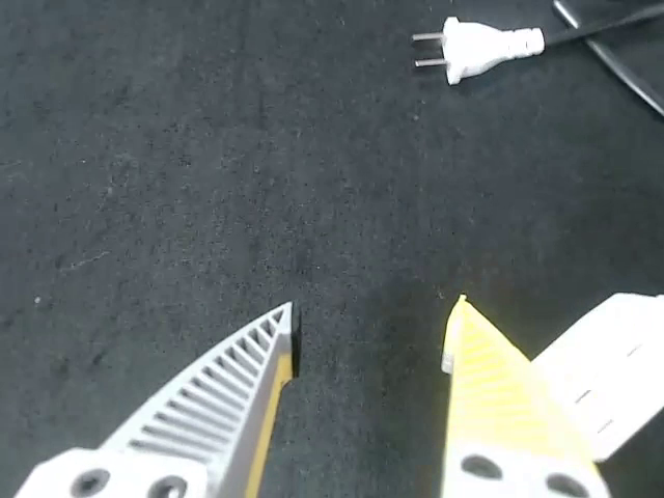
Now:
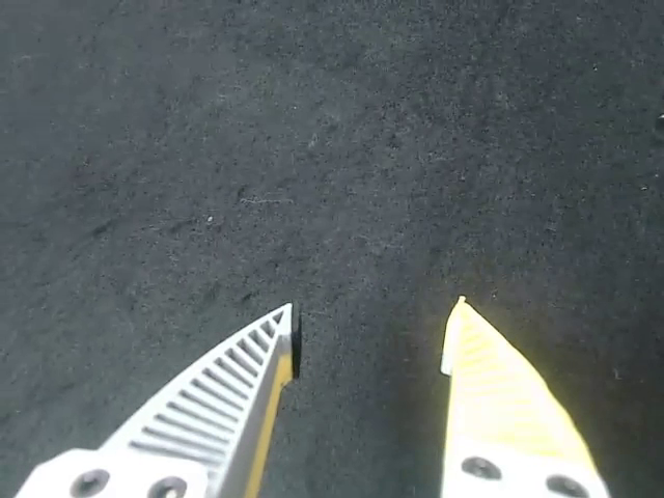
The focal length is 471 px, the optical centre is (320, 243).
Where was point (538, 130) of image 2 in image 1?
[311, 100]
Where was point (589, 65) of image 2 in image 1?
[338, 22]
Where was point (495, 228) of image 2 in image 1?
[301, 205]
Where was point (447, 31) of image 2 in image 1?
[202, 35]
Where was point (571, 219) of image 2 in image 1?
[363, 171]
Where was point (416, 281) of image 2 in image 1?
[247, 282]
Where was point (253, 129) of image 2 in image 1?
[50, 197]
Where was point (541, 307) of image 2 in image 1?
[361, 261]
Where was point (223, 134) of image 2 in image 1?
[22, 213]
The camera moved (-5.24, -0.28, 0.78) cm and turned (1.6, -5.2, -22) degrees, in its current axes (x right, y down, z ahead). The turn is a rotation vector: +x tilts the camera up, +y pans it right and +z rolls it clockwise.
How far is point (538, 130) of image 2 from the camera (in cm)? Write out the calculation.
Same point in image 1: (311, 100)
Lens distortion: small
Without the rotation = (311, 100) rotated by (-1.6, 5.2, 22) degrees = (404, 128)
Parallax in x = 404 - 538 = -134 px
Pixels from centre = 404 - 320 = 84 px
Depth = (focal length * move right - pixels from centre * move ahead) / parallax = (471 * (-5.24) - 84 * 0.78) / (-134) = (-2468.04 - 65.52) / (-134) = -2533.56 / (-134) = 18.9 cm
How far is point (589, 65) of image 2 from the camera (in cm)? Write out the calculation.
Same point in image 1: (338, 22)
Lens distortion: small
Without the rotation = (338, 22) rotated by (-1.6, 5.2, 22) degrees = (459, 65)
Parallax in x = 459 - 589 = -130 px
Pixels from centre = 459 - 320 = 139 px
Depth = (focal length * move right - pixels from centre * move ahead) / parallax = (471 * (-5.24) - 139 * 0.78) / (-130) = (-2468.04 - 108.42) / (-130) = -2576.46 / (-130) = 19.8 cm
